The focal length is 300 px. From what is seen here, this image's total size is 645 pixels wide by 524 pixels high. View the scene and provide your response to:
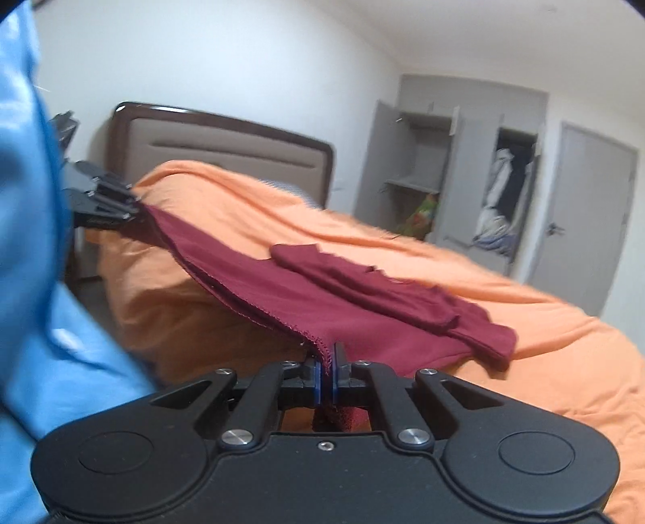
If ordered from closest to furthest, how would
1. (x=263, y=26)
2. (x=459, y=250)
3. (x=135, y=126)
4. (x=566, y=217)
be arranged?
(x=135, y=126)
(x=263, y=26)
(x=566, y=217)
(x=459, y=250)

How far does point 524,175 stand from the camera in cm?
234.2

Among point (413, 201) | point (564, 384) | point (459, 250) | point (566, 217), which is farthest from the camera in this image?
point (413, 201)

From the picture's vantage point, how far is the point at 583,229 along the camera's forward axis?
1952 millimetres

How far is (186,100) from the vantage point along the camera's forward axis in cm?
152.2

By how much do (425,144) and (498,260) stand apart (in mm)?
1724

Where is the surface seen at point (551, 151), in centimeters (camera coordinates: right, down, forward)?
(203.8, -117.0, 201.2)

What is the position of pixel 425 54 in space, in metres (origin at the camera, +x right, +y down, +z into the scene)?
(1.056, -2.445, 2.482)

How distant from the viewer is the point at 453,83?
8.044 ft

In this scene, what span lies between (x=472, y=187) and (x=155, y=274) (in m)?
2.87

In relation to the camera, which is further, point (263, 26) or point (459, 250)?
point (459, 250)

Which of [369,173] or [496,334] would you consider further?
[369,173]

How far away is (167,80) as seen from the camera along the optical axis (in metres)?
1.37

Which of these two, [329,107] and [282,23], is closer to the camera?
[282,23]

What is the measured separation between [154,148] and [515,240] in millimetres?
2848

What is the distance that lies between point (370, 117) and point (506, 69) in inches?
61.29

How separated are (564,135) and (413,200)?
203.0 cm

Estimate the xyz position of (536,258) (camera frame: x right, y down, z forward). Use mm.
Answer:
(1930, -198, 2308)

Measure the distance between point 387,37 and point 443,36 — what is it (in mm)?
617

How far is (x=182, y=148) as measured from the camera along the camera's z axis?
147.5 cm

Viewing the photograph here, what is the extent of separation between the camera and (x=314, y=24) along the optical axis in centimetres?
183.7

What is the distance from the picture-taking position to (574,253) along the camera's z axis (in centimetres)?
204.4

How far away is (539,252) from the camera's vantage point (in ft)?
7.49
